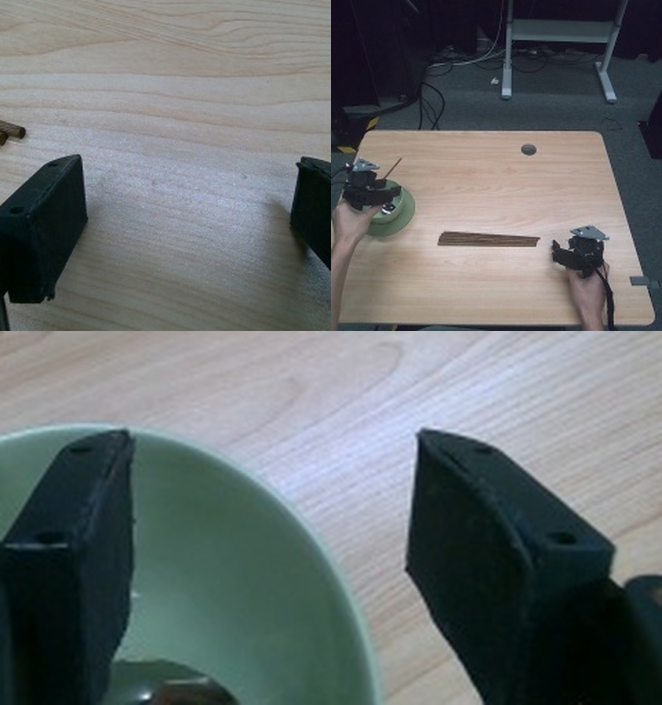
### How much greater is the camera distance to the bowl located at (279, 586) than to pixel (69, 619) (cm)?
8.6 cm

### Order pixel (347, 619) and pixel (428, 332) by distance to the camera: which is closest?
pixel (347, 619)

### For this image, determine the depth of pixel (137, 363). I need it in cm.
23.4 cm

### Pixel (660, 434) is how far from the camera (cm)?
26.0 cm

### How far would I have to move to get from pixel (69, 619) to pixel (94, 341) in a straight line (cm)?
18.7 cm

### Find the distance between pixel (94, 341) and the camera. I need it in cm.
23.4 cm

